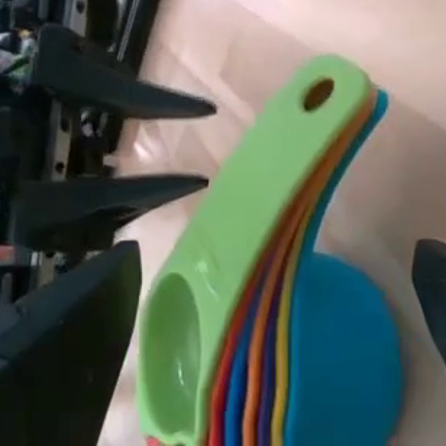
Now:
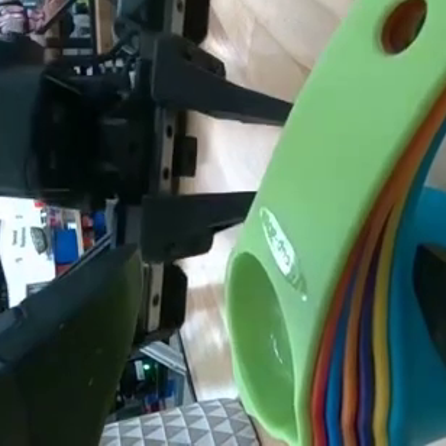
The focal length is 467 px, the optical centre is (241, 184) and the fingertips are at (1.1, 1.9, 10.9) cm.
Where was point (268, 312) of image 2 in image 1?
[181, 336]
